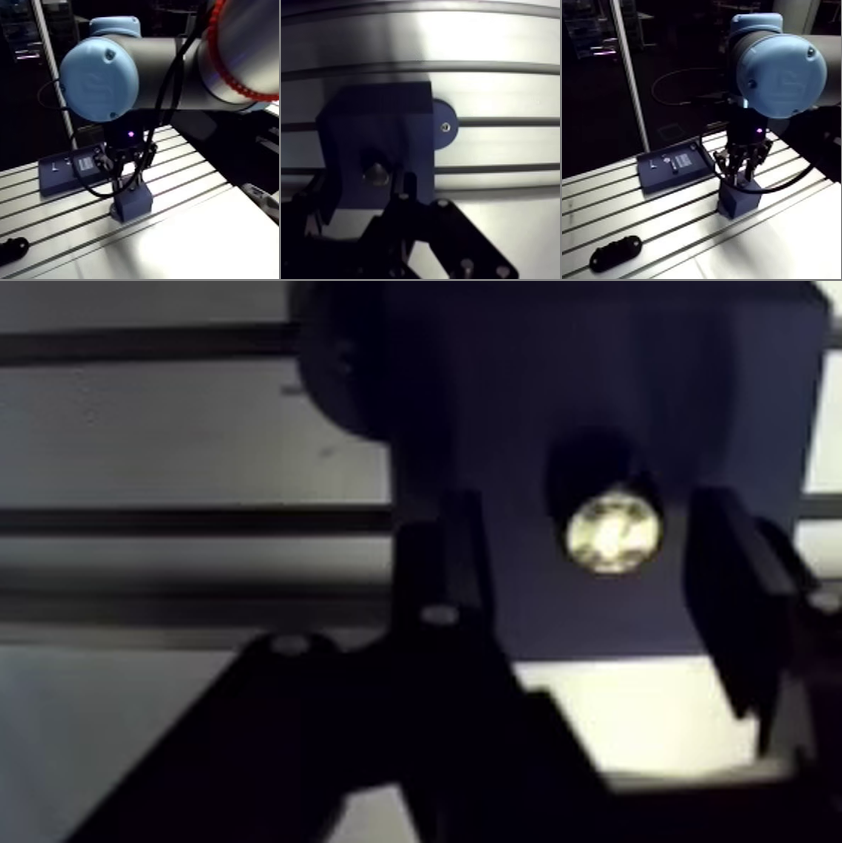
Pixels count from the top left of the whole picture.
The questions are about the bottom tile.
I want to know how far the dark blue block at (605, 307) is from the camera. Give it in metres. Approx. 0.17 m
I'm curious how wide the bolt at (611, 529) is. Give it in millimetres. Approx. 15 mm
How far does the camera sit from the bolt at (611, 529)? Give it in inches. Approx. 7 in
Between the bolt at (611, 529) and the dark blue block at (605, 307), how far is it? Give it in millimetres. Approx. 37 mm
